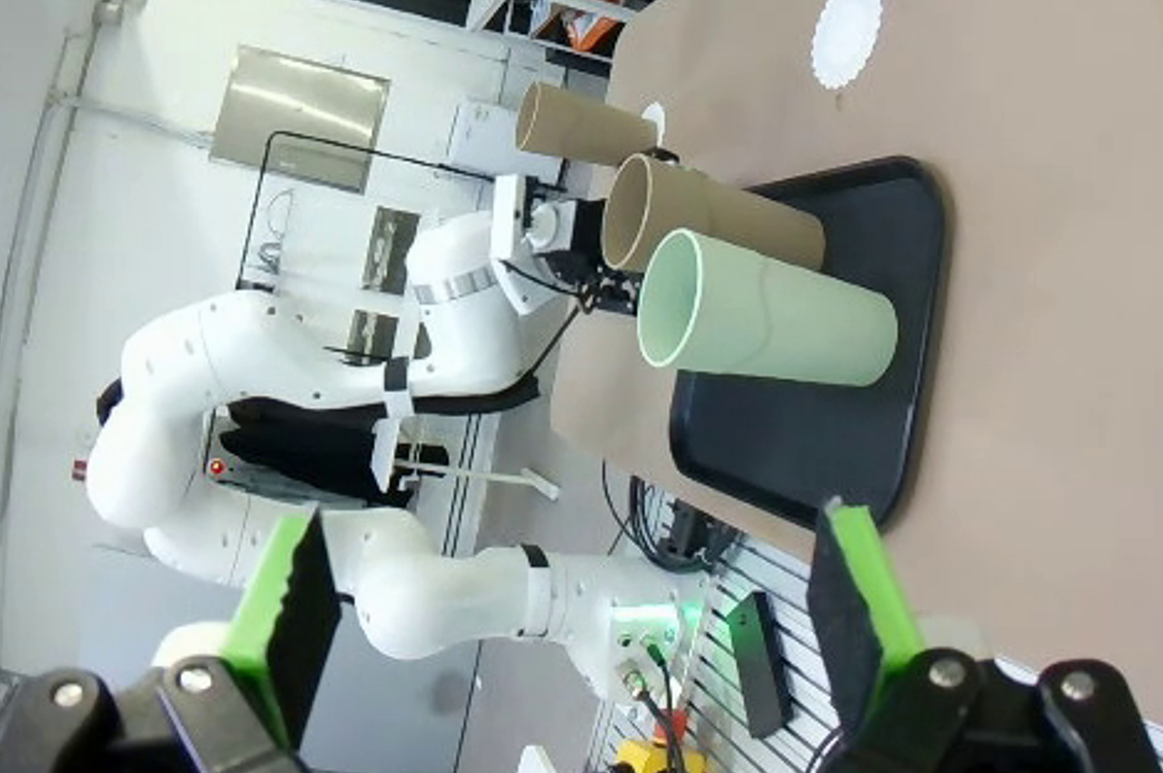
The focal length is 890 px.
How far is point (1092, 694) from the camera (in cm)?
8.2
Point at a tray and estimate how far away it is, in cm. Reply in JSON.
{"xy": [784, 447], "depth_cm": 66.4}
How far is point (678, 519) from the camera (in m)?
1.029
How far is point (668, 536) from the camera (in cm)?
109.4
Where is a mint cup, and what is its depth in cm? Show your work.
Position in the image: (725, 310)
Opposite edges: (761, 375), (775, 262)
Apparent size = sqrt((775 - 761)^2 + (375 - 262)^2) = 114 px
True size: about 7.0 cm
Distance from the camera = focal length * true size / apparent size = 890 * 7.0 / 114 = 54.6 cm
